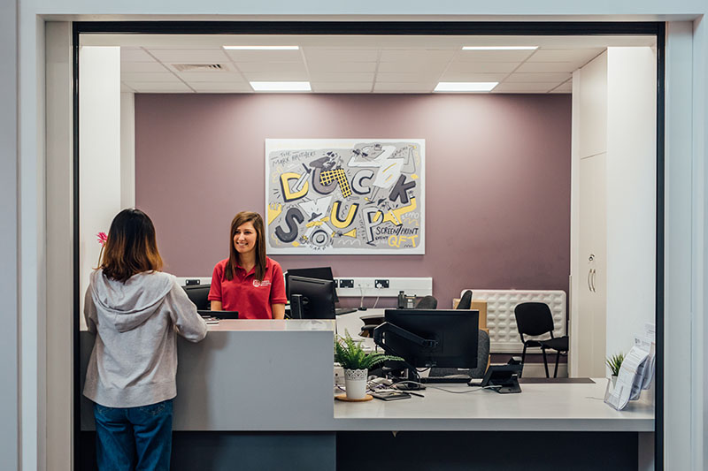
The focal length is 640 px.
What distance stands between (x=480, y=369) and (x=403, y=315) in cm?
73

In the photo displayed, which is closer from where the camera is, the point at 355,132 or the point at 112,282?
the point at 112,282

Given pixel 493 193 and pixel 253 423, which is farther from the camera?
pixel 493 193

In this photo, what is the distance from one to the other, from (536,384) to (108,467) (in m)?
2.09

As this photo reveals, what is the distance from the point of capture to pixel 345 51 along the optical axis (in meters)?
5.12

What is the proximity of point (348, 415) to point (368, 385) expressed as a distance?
52 centimetres

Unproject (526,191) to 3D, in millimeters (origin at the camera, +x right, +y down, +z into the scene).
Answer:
(1827, -470, 6773)

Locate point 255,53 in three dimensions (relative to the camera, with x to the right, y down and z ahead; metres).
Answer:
(-0.81, -1.49, 5.22)

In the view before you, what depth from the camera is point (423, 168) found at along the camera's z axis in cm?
669

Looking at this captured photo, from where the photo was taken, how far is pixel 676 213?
264 cm

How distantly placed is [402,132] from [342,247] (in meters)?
1.37

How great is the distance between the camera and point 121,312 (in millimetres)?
2459

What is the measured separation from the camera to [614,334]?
3.67 m

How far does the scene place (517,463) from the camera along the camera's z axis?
2951 mm

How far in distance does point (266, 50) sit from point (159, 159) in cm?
219

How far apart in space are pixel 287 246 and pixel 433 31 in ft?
13.9

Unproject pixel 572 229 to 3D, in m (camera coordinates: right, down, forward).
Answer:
(2.05, -0.06, 6.01)

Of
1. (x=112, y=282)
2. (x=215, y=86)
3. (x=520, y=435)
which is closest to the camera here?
(x=112, y=282)

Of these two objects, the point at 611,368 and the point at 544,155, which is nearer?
the point at 611,368

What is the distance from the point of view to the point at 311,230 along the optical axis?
6.66 meters

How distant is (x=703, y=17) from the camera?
2562 millimetres

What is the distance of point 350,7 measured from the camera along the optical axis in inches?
101

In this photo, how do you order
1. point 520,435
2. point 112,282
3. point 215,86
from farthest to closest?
point 215,86 > point 520,435 > point 112,282
